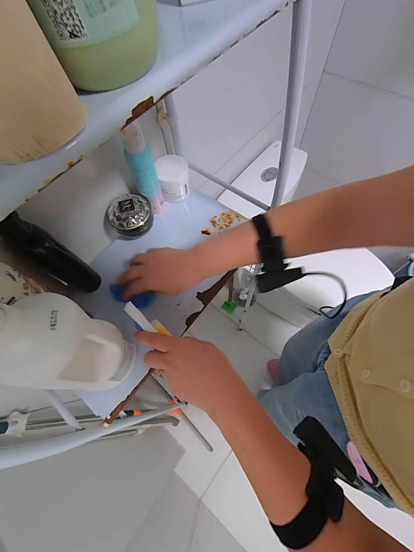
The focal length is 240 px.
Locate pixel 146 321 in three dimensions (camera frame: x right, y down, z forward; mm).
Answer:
(-88, 67, 347)

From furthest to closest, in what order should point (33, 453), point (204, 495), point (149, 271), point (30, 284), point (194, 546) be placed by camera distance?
point (204, 495), point (194, 546), point (149, 271), point (30, 284), point (33, 453)

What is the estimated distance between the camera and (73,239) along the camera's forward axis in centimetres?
45.8

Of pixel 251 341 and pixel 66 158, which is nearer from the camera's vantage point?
pixel 66 158

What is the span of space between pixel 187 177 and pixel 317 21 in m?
1.099

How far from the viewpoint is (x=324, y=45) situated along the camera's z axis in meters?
1.108

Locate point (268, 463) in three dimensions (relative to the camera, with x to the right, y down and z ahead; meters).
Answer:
(0.063, 0.189, 0.238)

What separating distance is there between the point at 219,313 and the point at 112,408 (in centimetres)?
93.9

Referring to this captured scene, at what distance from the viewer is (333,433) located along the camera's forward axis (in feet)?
1.255

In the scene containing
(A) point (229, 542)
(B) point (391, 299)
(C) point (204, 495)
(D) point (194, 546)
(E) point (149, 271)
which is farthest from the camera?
(C) point (204, 495)

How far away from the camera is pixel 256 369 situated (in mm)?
1198

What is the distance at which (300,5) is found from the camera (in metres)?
0.209

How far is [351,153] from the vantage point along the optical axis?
1.001 m

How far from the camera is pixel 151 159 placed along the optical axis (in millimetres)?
395

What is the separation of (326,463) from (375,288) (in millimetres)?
650

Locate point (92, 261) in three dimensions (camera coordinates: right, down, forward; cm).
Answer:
(-23.8, -3.1, 49.1)

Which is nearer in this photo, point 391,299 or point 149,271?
point 391,299

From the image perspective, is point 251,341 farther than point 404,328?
Yes

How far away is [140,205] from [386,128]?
0.977 m

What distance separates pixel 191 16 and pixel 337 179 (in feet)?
3.788

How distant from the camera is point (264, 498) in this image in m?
0.243

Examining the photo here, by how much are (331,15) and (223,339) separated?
1479mm

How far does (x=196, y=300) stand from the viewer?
415mm
